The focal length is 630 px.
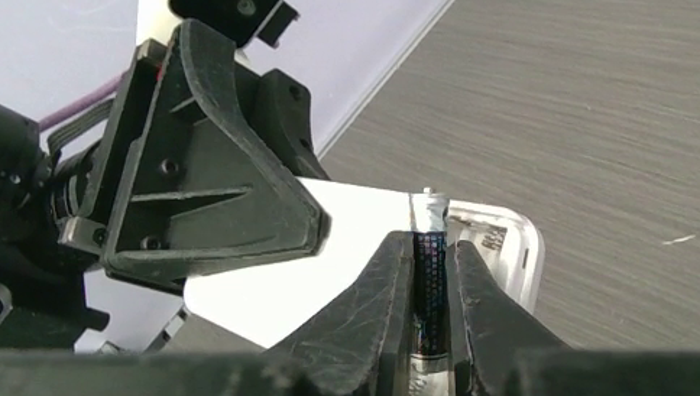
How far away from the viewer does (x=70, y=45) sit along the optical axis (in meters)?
0.657

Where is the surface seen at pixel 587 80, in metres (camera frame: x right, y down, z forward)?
(0.242, -0.120, 0.607)

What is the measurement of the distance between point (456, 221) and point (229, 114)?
108 mm

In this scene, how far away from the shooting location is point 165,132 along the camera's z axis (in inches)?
9.48

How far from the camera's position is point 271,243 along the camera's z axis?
192 mm

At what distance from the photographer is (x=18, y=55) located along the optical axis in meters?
0.634

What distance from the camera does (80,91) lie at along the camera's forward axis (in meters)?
0.676

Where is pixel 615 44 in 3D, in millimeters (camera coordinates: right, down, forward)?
(277, -161, 617)

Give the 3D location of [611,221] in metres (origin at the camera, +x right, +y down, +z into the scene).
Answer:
(0.219, 0.020, 0.501)

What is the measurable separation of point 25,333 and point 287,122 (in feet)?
0.523

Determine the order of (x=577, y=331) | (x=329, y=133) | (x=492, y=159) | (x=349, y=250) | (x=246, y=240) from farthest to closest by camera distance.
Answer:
1. (x=329, y=133)
2. (x=492, y=159)
3. (x=577, y=331)
4. (x=246, y=240)
5. (x=349, y=250)

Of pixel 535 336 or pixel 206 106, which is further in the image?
pixel 206 106

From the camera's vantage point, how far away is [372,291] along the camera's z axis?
10.7 cm

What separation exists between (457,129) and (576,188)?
0.169 m

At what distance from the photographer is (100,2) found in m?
0.659

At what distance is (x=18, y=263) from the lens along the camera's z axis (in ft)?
1.040

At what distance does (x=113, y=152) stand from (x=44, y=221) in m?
0.082

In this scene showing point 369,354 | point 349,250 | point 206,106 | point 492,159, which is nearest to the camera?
point 369,354

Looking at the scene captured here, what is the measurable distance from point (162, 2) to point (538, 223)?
37.7 cm

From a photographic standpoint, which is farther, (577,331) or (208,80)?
(577,331)

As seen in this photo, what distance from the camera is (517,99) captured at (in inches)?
25.50

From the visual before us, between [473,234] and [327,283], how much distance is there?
0.048 m

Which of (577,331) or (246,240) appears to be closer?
(246,240)
